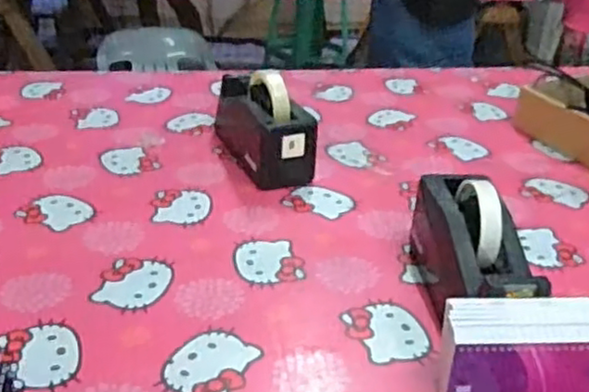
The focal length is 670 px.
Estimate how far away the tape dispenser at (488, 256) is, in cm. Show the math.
Opposite edges: (441, 174), (441, 320)
True size: about 14.2 cm
Size in the image = 320 - 174 = 146 px
Depth = focal length * true size / size in the image = 670 * 14.2 / 146 = 65.2 cm
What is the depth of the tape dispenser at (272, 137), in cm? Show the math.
Opposite edges: (266, 69), (266, 190)
True size: about 16.7 cm
Size in the image = 190 - 69 = 121 px
Depth = focal length * true size / size in the image = 670 * 16.7 / 121 = 92.5 cm
